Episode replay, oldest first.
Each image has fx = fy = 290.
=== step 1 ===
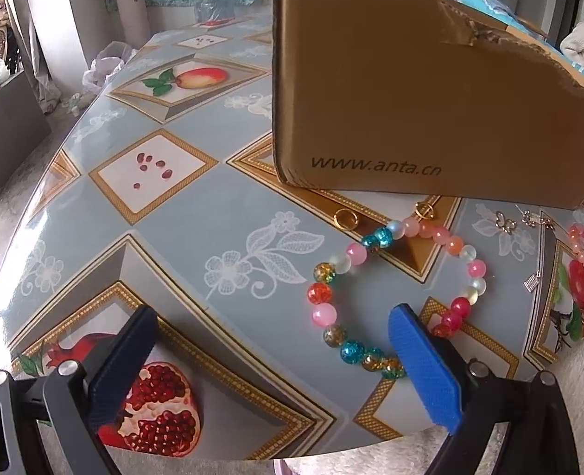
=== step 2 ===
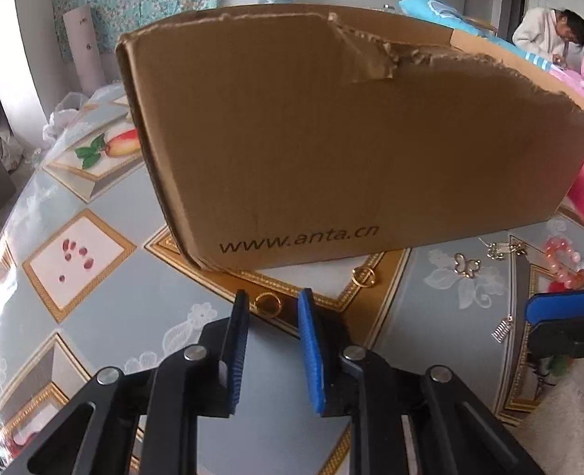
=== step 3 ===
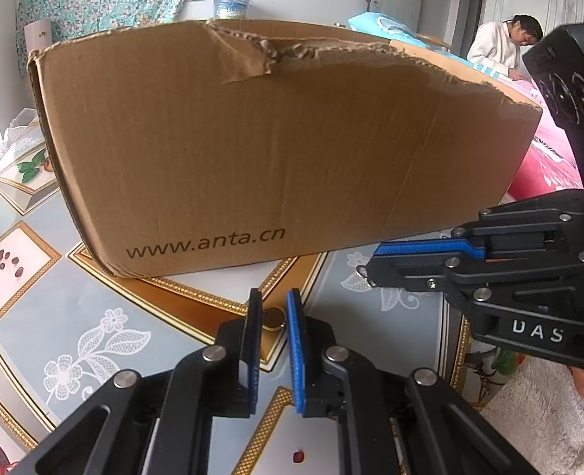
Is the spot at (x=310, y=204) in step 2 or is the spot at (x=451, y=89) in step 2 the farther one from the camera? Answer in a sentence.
When the spot at (x=310, y=204) in step 2 and the spot at (x=451, y=89) in step 2 are compared by camera distance, the farther is the spot at (x=310, y=204) in step 2.
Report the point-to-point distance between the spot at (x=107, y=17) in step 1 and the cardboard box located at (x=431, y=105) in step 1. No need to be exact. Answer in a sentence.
The segment joining the spot at (x=107, y=17) in step 1 and the cardboard box located at (x=431, y=105) in step 1 has a length of 216 cm.
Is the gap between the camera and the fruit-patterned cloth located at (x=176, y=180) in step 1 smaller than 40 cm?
yes
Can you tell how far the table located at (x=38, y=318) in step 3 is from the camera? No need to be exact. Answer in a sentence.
In camera coordinates, the table located at (x=38, y=318) in step 3 has a depth of 10 cm.
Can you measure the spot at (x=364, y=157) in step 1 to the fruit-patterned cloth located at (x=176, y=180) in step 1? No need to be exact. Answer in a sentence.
The spot at (x=364, y=157) in step 1 and the fruit-patterned cloth located at (x=176, y=180) in step 1 are 11 cm apart.
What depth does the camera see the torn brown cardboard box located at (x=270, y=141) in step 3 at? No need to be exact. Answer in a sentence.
The z-distance from the camera to the torn brown cardboard box located at (x=270, y=141) in step 3 is 10 cm.
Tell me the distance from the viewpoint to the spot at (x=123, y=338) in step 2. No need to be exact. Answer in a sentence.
The camera depth at the spot at (x=123, y=338) in step 2 is 11 cm.
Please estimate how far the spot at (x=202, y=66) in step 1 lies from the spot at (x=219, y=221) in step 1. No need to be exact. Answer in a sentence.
The Euclidean distance from the spot at (x=202, y=66) in step 1 to the spot at (x=219, y=221) in step 1 measures 23 cm.
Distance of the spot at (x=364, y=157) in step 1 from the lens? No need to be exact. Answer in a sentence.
The z-distance from the camera to the spot at (x=364, y=157) in step 1 is 14 cm.
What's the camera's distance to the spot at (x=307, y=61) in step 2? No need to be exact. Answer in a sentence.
The camera sees the spot at (x=307, y=61) in step 2 at a depth of 7 cm.
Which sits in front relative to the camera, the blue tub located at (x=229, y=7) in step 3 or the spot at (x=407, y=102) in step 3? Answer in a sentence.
Out of the blue tub located at (x=229, y=7) in step 3 and the spot at (x=407, y=102) in step 3, closest to the camera is the spot at (x=407, y=102) in step 3.
